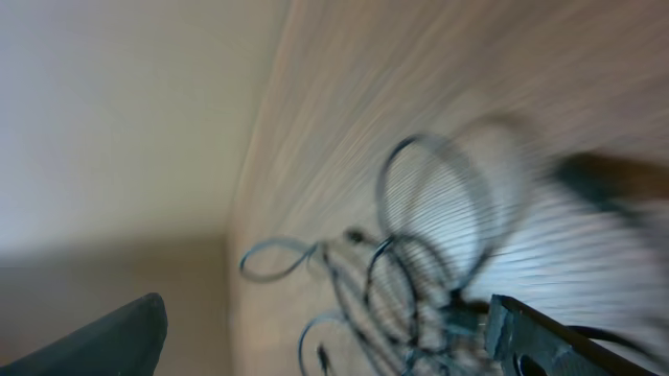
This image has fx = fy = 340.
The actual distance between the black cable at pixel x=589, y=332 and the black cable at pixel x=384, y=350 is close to 146 millimeters.
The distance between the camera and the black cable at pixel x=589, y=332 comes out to 114 millimeters.
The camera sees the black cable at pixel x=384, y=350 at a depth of 234 millimeters.
